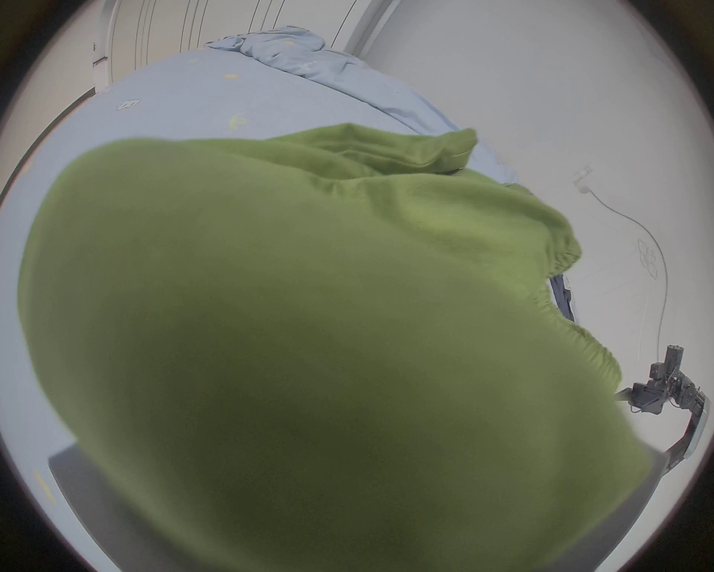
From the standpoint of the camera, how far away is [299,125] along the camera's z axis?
0.20m

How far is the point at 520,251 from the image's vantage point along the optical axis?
75mm

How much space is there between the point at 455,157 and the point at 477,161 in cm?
57.0

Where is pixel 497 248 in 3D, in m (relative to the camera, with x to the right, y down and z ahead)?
(0.064, -0.017, 0.075)

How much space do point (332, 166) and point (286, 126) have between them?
188mm

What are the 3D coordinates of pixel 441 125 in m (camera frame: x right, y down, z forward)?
(0.239, -0.452, 0.419)

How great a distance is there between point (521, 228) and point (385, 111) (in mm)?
475

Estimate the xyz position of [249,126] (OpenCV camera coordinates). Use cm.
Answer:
(-12.4, -18.3, 16.3)

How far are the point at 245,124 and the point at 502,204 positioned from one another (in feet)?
0.86

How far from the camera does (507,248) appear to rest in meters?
0.07

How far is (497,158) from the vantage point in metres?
0.57

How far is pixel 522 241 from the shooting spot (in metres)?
0.07

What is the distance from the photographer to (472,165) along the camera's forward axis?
462 millimetres

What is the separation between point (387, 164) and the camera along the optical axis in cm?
9.8

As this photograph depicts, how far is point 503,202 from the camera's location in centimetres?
7.5

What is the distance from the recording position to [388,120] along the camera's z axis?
1.116ft
